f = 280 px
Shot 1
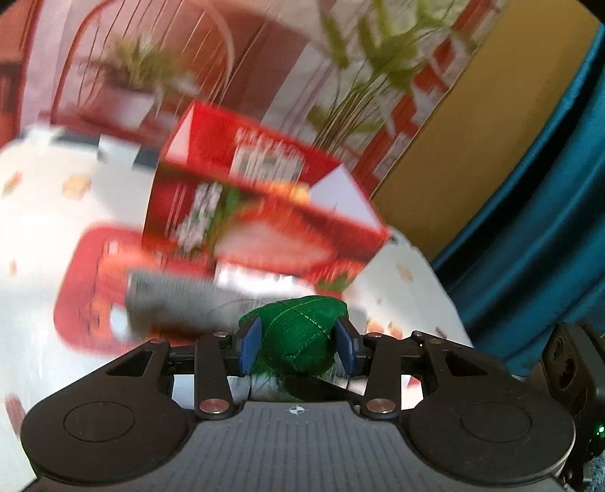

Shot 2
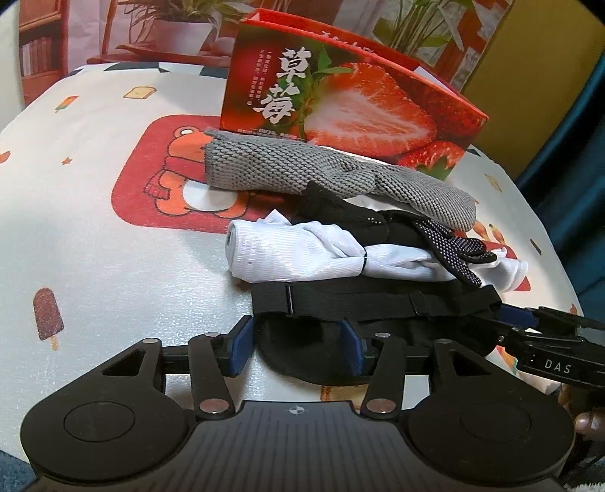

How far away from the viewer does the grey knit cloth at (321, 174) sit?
208 mm

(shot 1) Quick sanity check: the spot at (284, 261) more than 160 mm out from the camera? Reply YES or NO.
YES

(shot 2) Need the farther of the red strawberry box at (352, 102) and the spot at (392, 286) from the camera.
the red strawberry box at (352, 102)

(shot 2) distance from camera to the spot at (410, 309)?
161 mm

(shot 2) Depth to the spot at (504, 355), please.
203 mm

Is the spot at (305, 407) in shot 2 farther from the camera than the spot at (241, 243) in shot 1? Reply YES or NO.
NO

